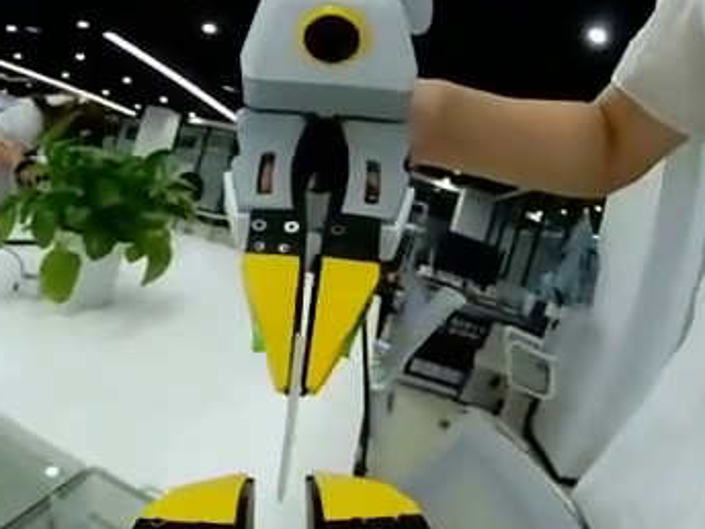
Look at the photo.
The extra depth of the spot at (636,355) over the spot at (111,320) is 1.3 m.
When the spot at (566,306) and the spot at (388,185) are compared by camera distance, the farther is the spot at (566,306).
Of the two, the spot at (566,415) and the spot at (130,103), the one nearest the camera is the spot at (566,415).
